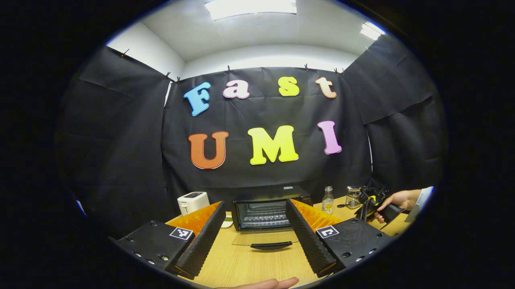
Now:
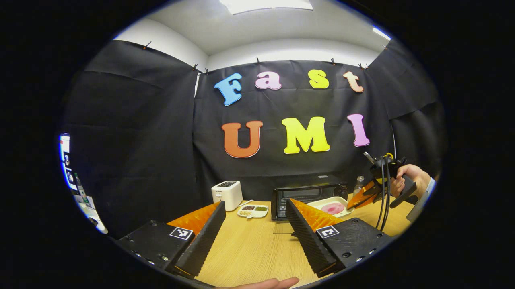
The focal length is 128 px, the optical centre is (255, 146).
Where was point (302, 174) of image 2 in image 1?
[269, 184]
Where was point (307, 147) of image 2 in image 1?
[274, 157]
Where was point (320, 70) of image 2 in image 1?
[291, 77]
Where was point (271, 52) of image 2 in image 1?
[246, 59]
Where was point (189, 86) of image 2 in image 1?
[160, 95]
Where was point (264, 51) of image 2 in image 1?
[238, 58]
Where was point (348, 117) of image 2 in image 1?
[319, 124]
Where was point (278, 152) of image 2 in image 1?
[244, 163]
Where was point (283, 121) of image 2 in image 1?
[249, 131]
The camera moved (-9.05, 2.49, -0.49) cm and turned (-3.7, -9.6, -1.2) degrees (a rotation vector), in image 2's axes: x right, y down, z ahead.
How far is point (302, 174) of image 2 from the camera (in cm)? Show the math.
In image 1: (269, 184)
Lens distortion: too large to triangulate
Depth ≈ 77.6 cm
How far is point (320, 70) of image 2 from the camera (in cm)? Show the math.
In image 1: (291, 77)
Lens distortion: too large to triangulate
Depth ≈ 84.6 cm
